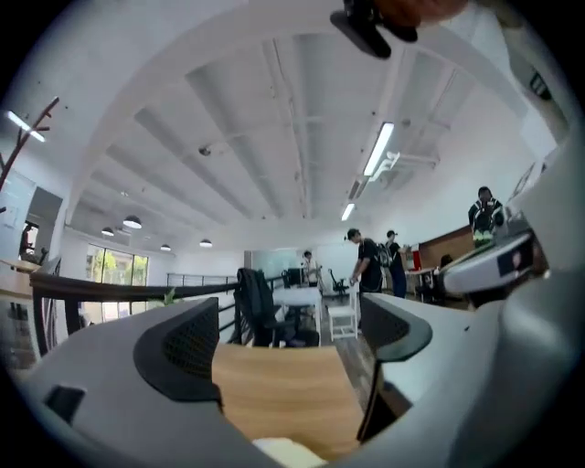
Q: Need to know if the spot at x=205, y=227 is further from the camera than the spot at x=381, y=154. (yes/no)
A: Yes.
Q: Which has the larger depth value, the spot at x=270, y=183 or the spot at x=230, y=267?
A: spot at x=230, y=267
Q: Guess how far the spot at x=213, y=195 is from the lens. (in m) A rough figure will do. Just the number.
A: 4.2
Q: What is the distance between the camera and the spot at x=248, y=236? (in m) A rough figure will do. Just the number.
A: 6.4
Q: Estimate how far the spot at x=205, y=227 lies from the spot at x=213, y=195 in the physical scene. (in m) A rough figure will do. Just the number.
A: 2.9
